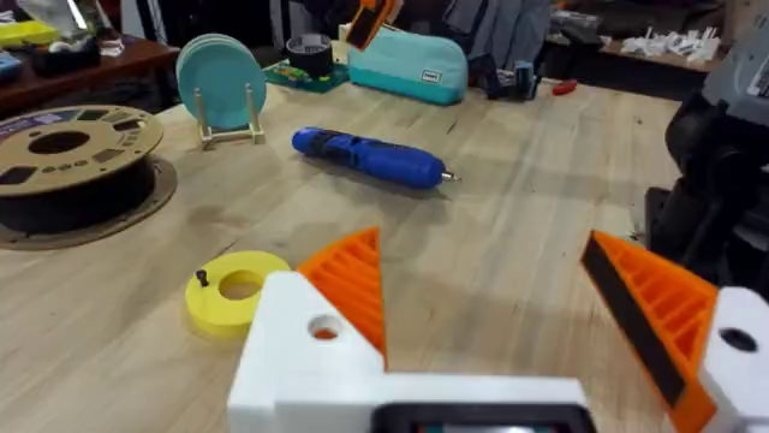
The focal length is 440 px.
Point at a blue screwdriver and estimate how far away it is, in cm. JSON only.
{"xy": [406, 166], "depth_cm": 51.2}
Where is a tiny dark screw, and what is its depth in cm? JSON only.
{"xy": [201, 274], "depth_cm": 36.7}
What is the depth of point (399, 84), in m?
0.778
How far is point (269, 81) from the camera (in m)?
0.818
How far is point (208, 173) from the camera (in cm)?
54.8
